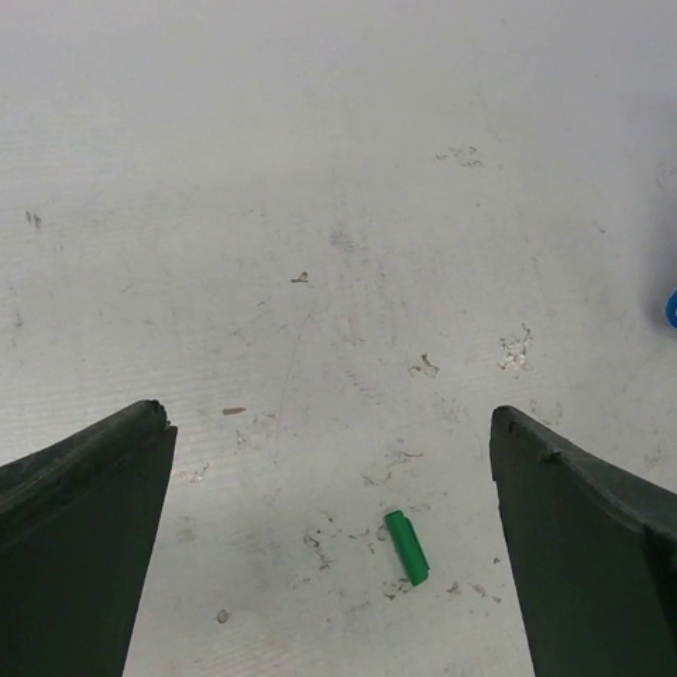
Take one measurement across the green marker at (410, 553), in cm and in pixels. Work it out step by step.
Physical size: about 4.1 cm
Edge pixels: (393, 512), (422, 580)
Apparent size = sqrt((422 - 393)^2 + (580 - 512)^2) = 74 px
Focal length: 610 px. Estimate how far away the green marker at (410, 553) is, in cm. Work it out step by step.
Distance from the camera = focal length * physical size / apparent size = 610 * 4.1 / 74 = 33.8 cm
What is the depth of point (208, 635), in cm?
31.9
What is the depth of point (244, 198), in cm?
38.3
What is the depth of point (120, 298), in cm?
34.7
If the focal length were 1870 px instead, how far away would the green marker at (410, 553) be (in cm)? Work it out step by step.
Distance from the camera = focal length * physical size / apparent size = 1870 * 4.1 / 74 = 103.6 cm
